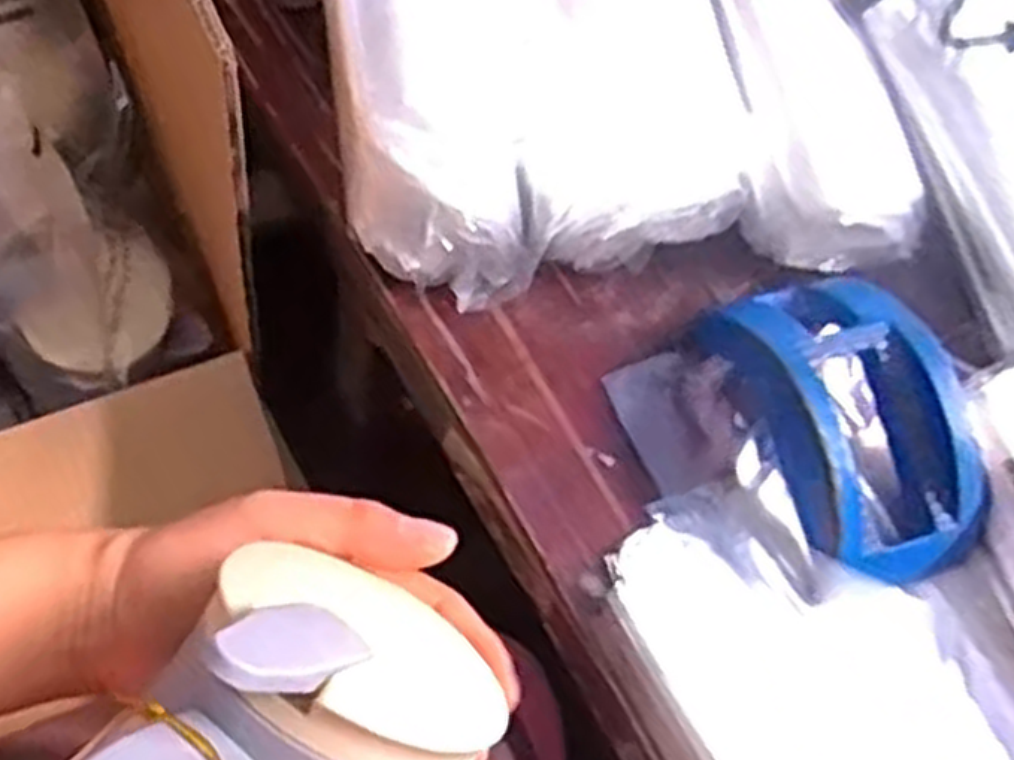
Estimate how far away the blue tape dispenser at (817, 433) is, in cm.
43.8
